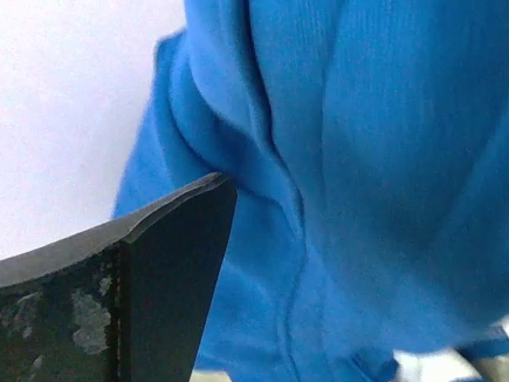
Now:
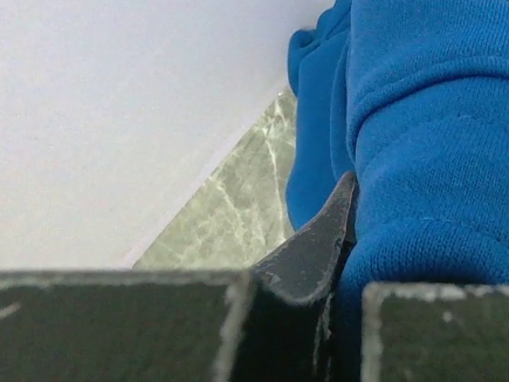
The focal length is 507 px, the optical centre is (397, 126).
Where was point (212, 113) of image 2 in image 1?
hidden
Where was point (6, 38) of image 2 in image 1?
out of view
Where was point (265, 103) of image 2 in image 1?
hidden
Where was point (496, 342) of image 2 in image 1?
on the gripper
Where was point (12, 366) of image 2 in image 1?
on the gripper
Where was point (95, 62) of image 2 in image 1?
out of view
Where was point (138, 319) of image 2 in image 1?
on the gripper
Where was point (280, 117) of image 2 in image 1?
hidden
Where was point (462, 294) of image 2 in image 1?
on the gripper
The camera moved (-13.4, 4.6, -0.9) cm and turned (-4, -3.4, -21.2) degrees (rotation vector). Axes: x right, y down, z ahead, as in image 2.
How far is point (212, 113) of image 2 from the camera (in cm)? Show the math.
Same point in image 1: hidden, so can't triangulate
Estimated depth ≈ 50.0 cm
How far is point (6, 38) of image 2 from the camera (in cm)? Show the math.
Same point in image 1: out of view, so can't triangulate
Estimated depth ≈ 32.7 cm
